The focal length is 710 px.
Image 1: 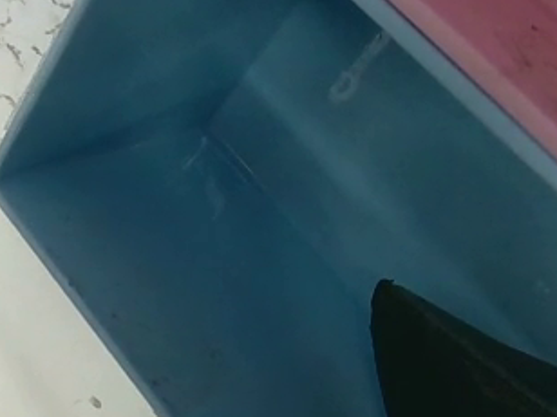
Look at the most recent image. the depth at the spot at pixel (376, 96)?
16.0 cm or so.
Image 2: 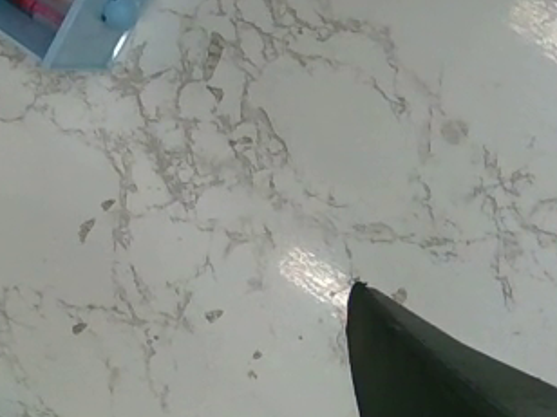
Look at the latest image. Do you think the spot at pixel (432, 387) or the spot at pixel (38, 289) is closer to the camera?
The spot at pixel (432, 387).
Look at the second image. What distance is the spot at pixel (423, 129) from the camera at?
Roughly 38.7 cm from the viewpoint.
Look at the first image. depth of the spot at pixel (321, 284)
It's 17.3 cm away.
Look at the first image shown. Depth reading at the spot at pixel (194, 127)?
18.2 cm from the camera.
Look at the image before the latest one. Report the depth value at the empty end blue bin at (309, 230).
It's 17.7 cm away.
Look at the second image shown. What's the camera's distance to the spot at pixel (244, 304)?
About 41.0 cm from the camera.
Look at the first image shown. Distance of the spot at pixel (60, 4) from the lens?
About 20.3 cm from the camera.
